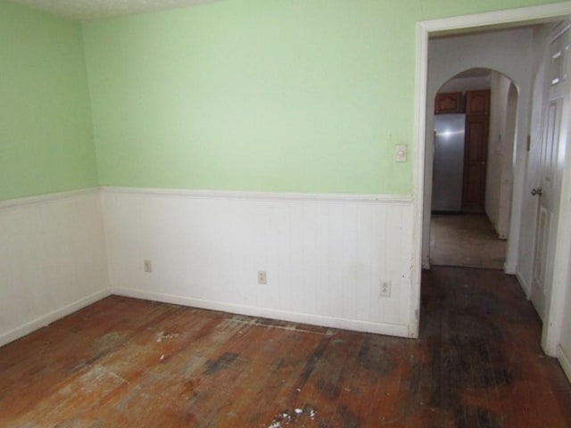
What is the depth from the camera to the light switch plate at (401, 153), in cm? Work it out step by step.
Edges: (400, 143), (400, 162)
Real span across the line of sight ≈ 12.4 cm
Apparent span = 162 - 143 = 19 px
Focal length ≈ 390 px
Distance from the camera = focal length * real span / apparent span = 390 * 12.4 / 19 = 254.5 cm
